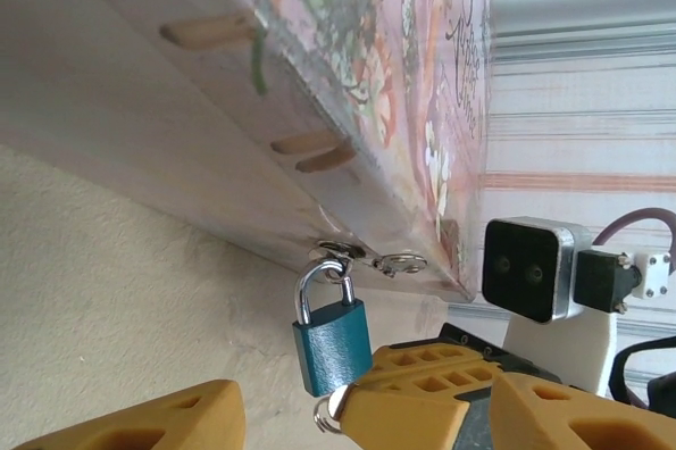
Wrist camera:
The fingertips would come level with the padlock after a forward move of 0.040 meters.
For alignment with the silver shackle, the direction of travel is left.
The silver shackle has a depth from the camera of 0.137 meters.
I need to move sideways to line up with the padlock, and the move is 0.009 meters to the left.
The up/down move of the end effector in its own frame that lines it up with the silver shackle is 0.003 meters up.
